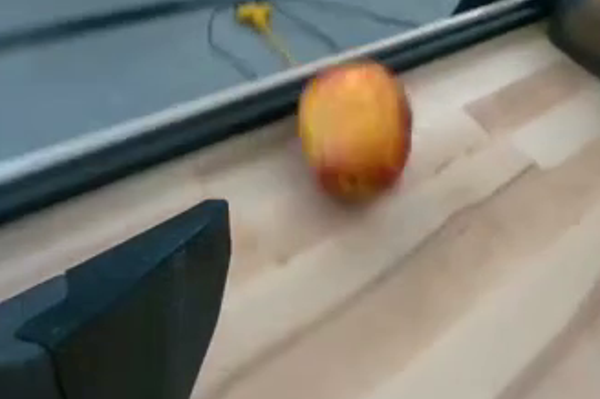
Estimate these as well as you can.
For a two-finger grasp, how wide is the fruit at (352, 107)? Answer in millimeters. I'd say 71 millimeters.
